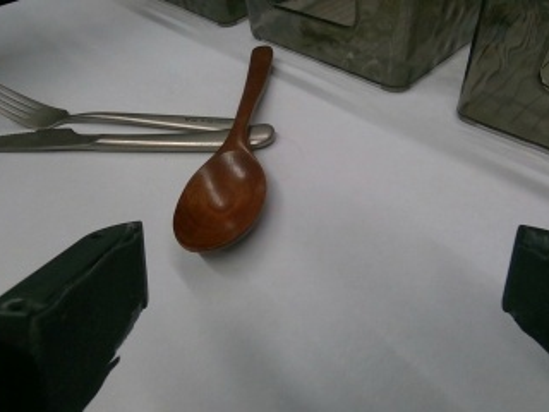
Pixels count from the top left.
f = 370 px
Q1. Looking at this photo, would you say the brown wooden spoon at column 223, row 194 is nearer to the camera than the steel fork at column 95, row 117?
A1. yes

Q2. How far away does the spot at column 156, row 117 sit from the point where this was shot?
A2. 23.9 cm

Q3. Camera-to-spot at column 378, row 256 range?
A3. 15.2 cm

